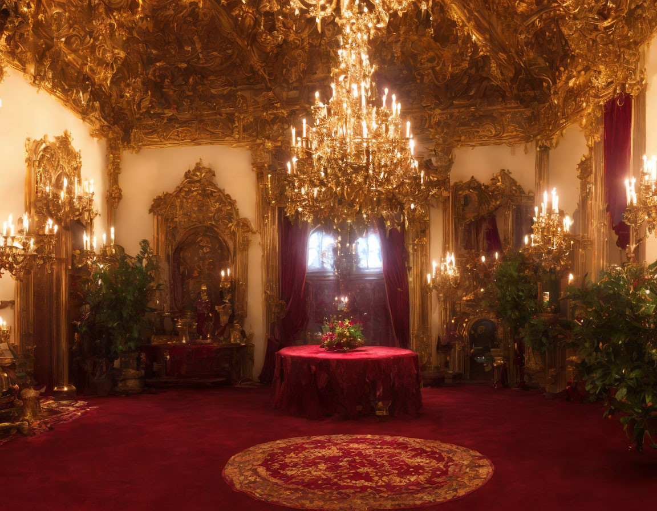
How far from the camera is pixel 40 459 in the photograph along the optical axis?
19.1ft

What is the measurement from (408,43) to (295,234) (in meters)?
3.94

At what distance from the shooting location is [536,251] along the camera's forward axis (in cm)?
827

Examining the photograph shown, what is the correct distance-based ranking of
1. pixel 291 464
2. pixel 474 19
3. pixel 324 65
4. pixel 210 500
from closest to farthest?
pixel 210 500, pixel 291 464, pixel 474 19, pixel 324 65

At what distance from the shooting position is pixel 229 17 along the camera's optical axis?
10297 mm

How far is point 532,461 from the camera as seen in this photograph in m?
5.75

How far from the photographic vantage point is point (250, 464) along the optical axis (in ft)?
18.6

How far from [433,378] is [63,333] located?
616 centimetres

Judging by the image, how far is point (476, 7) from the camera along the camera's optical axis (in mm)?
9211

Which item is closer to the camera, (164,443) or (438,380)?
(164,443)

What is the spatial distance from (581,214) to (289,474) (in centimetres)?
646

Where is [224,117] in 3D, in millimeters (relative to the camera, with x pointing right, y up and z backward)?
(-1992, 2650, -11820)

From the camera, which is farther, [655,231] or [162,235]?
[162,235]

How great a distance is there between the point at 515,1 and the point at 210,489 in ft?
25.1

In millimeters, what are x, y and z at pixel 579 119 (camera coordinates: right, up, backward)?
(3882, 2102, -9492)

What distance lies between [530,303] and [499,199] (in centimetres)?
216

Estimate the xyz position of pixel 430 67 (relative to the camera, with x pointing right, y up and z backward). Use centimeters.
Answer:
(181, 335, -1095)

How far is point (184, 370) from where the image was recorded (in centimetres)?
1081

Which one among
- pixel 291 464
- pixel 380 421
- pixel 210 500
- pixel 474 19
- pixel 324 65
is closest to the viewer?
pixel 210 500

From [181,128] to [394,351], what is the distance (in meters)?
6.23

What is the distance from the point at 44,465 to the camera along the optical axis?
562 cm

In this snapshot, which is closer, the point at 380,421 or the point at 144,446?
the point at 144,446

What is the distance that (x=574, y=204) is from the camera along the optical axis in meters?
9.87
